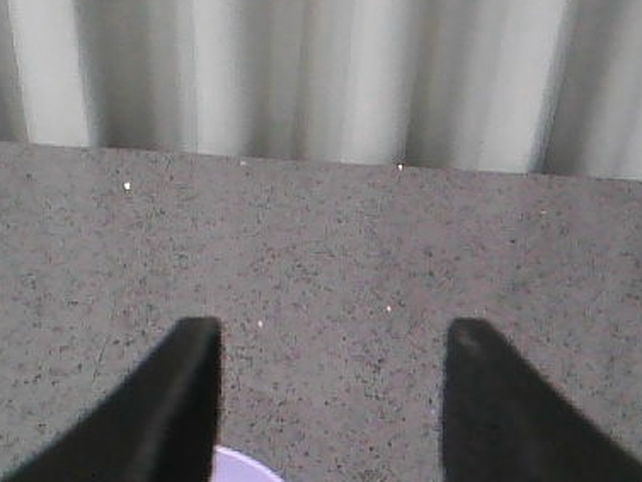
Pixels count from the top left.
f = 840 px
Prompt: The spot at (496, 11) is how far from the camera?
A) 147 centimetres
B) 65 centimetres
C) 222 centimetres
D) 98 centimetres
Response: B

Prompt: How do the spot at (303, 217) and the spot at (482, 351) compare, which is closer to the camera?
A) the spot at (482, 351)
B) the spot at (303, 217)
Response: A

Prompt: What depth would a depth sensor at the camera report for the spot at (200, 259)?
A) 28 centimetres
B) 59 centimetres
Response: B

Prompt: For this image, determine the depth of the spot at (492, 40).
A) 140 centimetres
B) 67 centimetres
Response: B

Prompt: how about the spot at (567, 201), is it farther than 30 centimetres from the camera
A) No
B) Yes
Response: B

Prompt: How far is the spot at (591, 404) from where the picture was taken?
A) 24 centimetres
B) 11 centimetres
C) 51 centimetres
D) 5 centimetres
Response: C

